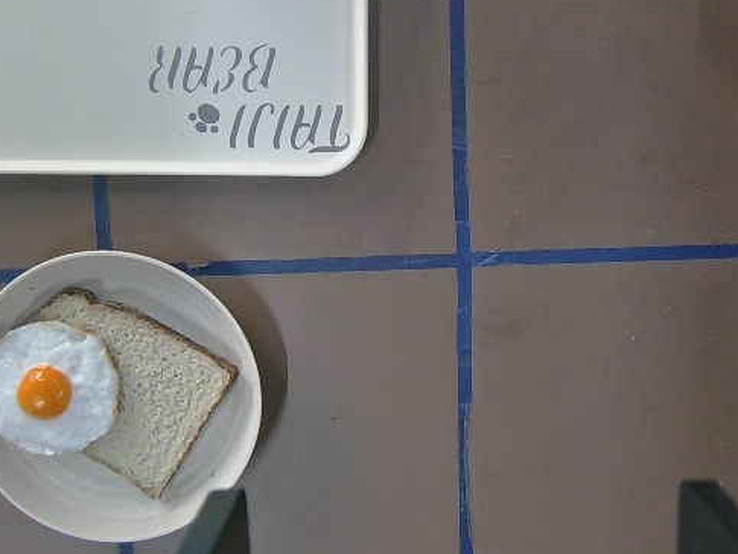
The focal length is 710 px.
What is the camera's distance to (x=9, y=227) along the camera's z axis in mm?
492

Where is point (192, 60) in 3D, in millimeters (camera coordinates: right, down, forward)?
(-117, -144, 469)

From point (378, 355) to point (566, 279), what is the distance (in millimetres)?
141

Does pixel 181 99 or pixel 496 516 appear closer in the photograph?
pixel 181 99

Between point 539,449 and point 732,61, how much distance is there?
29.8cm

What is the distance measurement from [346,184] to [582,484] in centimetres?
27.1

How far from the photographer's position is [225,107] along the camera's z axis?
473 millimetres

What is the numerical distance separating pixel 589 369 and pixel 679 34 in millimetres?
236

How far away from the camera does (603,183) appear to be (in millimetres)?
473

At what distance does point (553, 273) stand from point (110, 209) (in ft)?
1.001

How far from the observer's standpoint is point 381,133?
0.473 m

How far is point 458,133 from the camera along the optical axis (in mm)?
471

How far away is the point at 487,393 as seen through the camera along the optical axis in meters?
0.499

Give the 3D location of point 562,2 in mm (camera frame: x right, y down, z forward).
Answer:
(128, -182, 455)

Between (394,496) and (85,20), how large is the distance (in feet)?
1.270

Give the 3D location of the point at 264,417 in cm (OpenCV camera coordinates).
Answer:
(-7.3, 9.9, 50.7)

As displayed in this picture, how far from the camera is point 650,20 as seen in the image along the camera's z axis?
0.455m

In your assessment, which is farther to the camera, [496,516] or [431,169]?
[496,516]

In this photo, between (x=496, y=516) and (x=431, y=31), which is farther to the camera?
(x=496, y=516)

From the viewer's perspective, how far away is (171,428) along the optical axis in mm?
488

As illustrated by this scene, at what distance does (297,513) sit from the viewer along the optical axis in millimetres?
517
